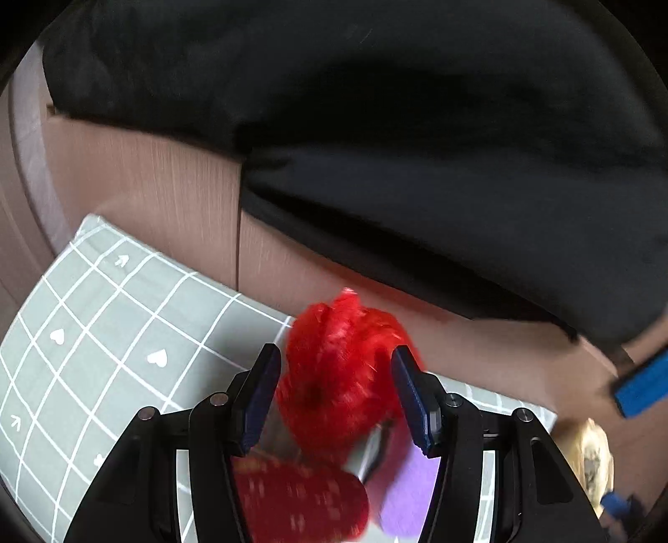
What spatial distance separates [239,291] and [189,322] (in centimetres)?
5.4

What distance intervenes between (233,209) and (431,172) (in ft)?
0.396

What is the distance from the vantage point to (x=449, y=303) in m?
0.135

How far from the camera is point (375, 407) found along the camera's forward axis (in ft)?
0.392

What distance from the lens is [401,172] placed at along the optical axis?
0.094 meters

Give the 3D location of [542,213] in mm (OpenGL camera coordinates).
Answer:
(85, 28, -77)

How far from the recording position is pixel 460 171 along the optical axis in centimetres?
8.5

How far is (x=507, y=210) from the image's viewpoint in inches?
3.29

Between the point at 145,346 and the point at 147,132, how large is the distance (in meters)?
0.154

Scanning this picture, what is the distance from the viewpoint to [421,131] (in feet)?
0.257

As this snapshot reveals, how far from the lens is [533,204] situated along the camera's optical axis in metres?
0.078

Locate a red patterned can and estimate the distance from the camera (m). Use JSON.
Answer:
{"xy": [301, 497], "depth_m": 0.086}

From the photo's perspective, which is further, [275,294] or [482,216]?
[275,294]

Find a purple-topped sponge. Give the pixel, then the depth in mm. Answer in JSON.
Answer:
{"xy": [407, 489], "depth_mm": 112}

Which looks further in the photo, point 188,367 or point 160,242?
point 160,242

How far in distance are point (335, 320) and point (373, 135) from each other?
0.091 meters

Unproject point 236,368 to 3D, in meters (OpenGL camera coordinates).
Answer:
(-0.070, -0.061, -0.165)

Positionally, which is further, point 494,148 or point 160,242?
point 160,242

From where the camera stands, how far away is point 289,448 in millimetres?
143
